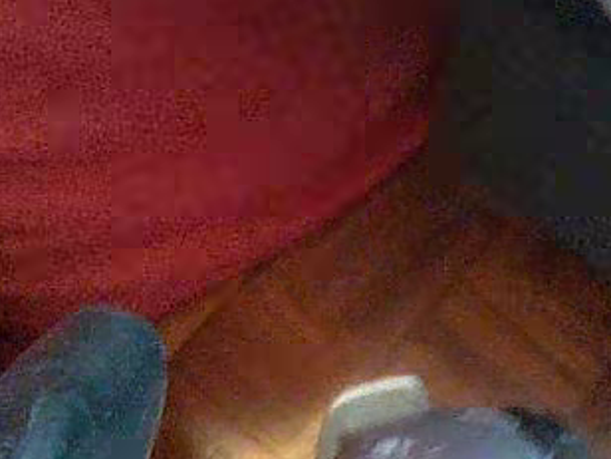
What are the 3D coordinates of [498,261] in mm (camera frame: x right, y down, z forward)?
(142, 24, 590)

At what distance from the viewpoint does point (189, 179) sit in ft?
1.54

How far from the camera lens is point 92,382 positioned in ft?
0.26

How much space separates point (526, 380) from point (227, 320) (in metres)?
0.22

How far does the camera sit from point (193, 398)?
57.8 centimetres

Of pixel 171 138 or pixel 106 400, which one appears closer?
pixel 106 400

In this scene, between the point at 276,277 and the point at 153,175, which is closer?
the point at 153,175

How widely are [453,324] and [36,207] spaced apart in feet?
0.98

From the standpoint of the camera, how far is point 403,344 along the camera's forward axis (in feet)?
1.89

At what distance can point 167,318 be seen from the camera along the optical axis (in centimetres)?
60.1

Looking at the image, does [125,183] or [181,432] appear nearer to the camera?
[125,183]

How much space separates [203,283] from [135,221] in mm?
112

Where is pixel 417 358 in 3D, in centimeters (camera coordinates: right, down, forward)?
(7.9, 9.3, 57.0)

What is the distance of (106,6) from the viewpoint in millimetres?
356

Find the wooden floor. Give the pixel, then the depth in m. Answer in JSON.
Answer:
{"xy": [326, 314], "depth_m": 0.591}

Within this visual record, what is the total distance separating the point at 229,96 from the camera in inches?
17.32

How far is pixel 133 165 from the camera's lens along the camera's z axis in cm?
43.4

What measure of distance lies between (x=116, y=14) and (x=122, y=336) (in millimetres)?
294
